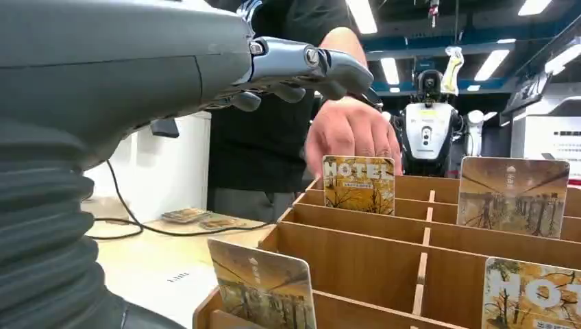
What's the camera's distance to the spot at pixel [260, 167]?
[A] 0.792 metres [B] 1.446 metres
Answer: [A] 0.792 metres
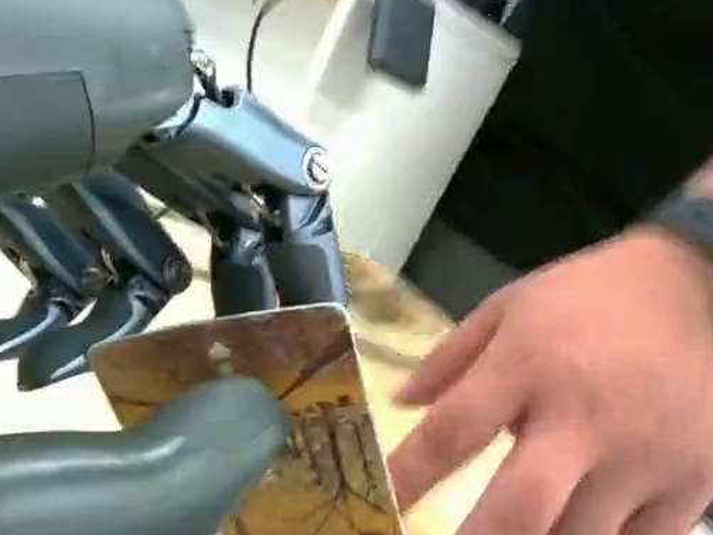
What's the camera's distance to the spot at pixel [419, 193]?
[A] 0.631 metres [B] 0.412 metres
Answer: [A] 0.631 metres
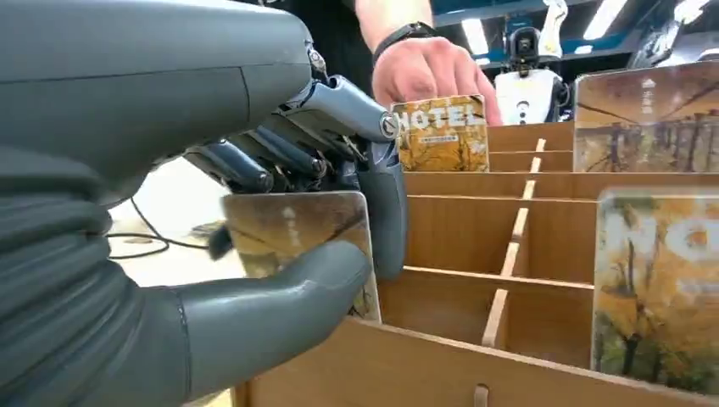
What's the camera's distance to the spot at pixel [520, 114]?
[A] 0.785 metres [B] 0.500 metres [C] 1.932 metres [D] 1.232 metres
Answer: [C] 1.932 metres
